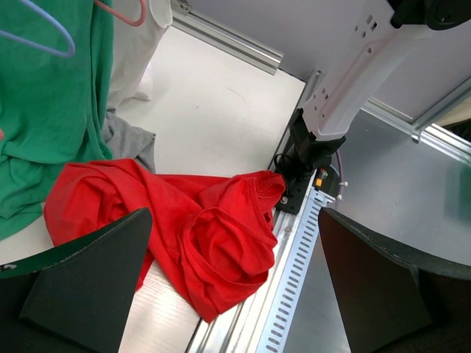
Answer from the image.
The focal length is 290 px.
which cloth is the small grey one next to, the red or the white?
The grey cloth is next to both, with the red one just below it and the white one just above it.
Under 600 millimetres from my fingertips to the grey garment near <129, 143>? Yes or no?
Yes
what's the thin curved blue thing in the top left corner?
looks like part of a hanger
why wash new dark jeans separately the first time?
the dye can bleed onto other clothes
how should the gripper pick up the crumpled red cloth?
Pinch a raised fold near its edge and lift slowly so the rest can hang free.
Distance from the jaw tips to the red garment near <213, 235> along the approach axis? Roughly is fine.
Approx. 126 millimetres
